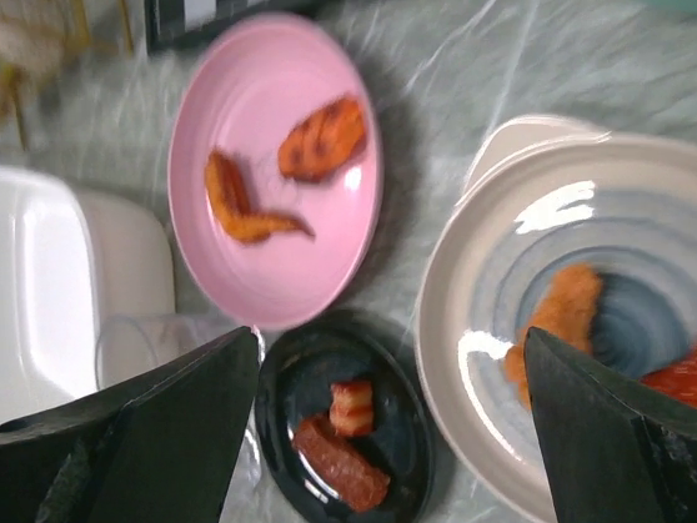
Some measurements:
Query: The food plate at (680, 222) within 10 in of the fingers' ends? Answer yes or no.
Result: yes
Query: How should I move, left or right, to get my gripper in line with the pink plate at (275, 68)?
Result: Left, no doubt.
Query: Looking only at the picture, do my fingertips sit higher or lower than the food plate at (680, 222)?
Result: In the picture, the fingertips appear lower than the food plate at (680, 222).
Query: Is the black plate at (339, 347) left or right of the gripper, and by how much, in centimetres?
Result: Just about 4 cm left.
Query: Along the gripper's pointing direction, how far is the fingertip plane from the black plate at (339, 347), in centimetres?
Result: About 8 cm, forward only.
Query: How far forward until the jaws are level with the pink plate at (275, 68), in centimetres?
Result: Still 24 cm.
